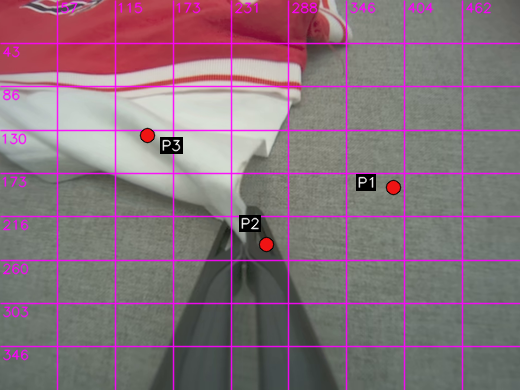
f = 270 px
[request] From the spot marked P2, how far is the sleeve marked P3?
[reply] About 2.4 inches apart.
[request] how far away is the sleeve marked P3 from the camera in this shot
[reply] Somewhere near 4.0 inches.
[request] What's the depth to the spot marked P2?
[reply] Close to 3.3 inches.
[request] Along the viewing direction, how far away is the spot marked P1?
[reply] Looks like 4.3 inches.
